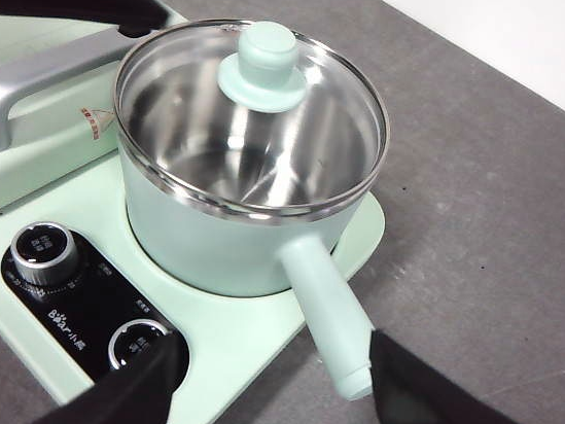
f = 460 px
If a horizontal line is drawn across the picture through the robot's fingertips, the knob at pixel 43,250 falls above it.
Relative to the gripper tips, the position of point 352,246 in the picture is higher.
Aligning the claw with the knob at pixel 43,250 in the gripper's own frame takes 130 mm left and 31 mm down.
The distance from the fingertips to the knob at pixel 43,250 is 192 mm.
